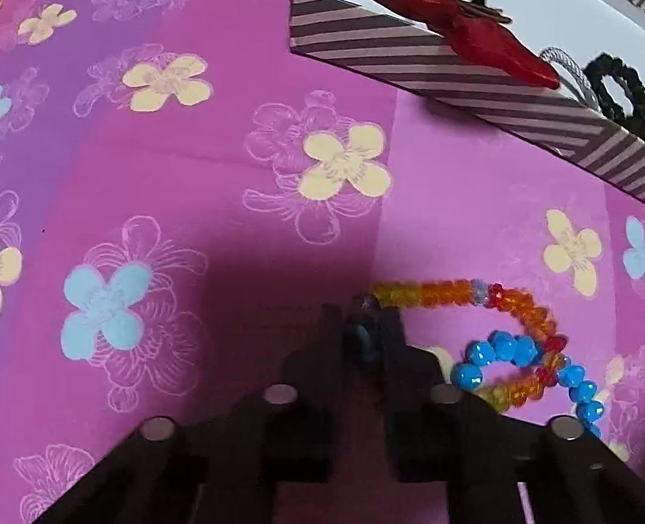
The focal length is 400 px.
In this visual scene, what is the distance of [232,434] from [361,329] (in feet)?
0.208

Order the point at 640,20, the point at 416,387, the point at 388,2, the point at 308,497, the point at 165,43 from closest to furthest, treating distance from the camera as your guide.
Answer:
1. the point at 416,387
2. the point at 308,497
3. the point at 388,2
4. the point at 165,43
5. the point at 640,20

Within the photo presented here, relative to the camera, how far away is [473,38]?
105 millimetres

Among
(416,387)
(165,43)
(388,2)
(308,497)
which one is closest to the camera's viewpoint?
(416,387)

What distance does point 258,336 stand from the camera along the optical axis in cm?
12.9

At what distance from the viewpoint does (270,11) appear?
6.93 inches

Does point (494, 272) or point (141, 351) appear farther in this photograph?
point (494, 272)

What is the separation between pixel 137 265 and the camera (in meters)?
0.131

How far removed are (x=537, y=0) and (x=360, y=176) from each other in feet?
0.703

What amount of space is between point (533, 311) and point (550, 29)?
0.197 meters

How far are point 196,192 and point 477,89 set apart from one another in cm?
12.2

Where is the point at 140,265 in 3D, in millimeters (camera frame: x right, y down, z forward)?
(-65, 2, 131)

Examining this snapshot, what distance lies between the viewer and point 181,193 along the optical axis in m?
0.141

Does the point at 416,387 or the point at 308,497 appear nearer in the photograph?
the point at 416,387

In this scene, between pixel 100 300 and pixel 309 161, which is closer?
pixel 100 300

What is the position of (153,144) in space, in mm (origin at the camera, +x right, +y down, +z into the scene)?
(-70, -46, 146)

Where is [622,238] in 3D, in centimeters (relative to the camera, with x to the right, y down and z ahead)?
(14.9, -0.8, 15.6)

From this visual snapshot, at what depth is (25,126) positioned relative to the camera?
0.143 meters

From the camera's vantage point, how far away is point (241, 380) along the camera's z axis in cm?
12.4

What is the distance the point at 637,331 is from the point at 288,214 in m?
0.168

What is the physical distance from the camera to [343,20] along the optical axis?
5.45 inches

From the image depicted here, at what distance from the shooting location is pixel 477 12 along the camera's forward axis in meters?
0.121

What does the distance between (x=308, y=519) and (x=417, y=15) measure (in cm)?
18.7
